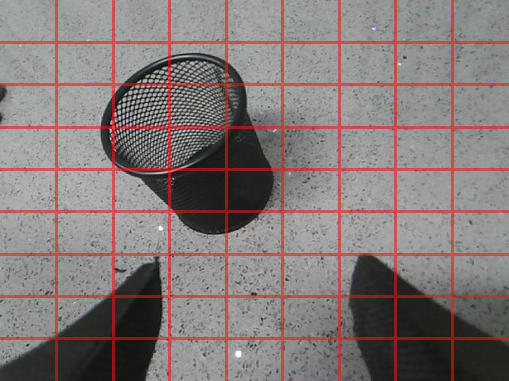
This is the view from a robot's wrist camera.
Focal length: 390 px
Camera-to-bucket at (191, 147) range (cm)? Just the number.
31.2
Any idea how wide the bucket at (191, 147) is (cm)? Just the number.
8.2
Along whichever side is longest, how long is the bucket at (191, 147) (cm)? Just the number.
12.3
